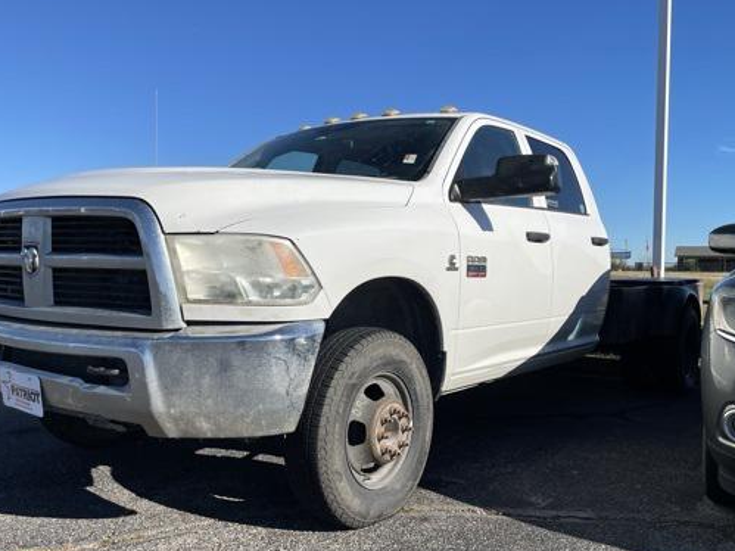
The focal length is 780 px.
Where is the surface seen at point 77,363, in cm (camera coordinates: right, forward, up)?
(-116, 308, -35)

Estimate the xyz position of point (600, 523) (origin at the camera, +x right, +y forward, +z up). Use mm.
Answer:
(1048, 3532, -1119)

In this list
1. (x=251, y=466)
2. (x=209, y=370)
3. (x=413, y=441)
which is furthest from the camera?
(x=251, y=466)

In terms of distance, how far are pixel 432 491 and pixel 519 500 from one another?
433 millimetres

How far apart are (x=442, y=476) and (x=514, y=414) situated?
176cm

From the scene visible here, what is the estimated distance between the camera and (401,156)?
4294 mm

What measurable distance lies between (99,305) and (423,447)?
159 centimetres

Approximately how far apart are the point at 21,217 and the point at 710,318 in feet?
9.97

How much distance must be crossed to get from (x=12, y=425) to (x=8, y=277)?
204 centimetres

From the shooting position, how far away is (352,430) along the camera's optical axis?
11.4 ft

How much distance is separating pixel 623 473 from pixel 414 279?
1.76m

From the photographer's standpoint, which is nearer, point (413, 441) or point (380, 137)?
point (413, 441)

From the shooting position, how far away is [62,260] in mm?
3213

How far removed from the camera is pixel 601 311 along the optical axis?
221 inches

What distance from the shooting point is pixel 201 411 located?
290 centimetres

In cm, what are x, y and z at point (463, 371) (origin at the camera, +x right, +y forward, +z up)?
(50, 407, -50)

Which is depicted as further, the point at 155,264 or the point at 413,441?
the point at 413,441

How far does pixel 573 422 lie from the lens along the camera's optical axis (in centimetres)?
557

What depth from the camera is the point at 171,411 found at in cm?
288

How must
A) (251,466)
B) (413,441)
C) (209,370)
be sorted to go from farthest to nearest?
1. (251,466)
2. (413,441)
3. (209,370)

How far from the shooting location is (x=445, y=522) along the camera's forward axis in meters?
3.51

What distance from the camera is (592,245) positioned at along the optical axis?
17.9 feet

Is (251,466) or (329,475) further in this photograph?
(251,466)
